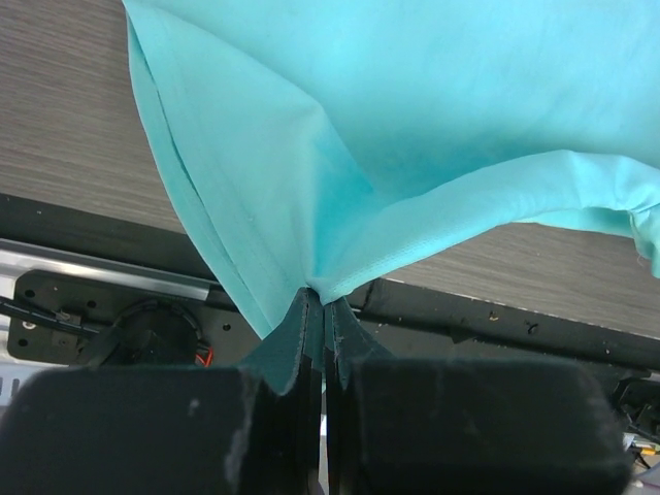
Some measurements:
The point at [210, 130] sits 10 inches from the camera.
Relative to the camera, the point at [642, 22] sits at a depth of 13 inches.
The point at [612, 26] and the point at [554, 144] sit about 4 inches from each other.
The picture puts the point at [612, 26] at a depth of 13 inches.
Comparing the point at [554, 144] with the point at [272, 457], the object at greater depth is the point at [554, 144].
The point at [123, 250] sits 12 inches from the camera.
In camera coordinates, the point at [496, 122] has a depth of 13 inches.
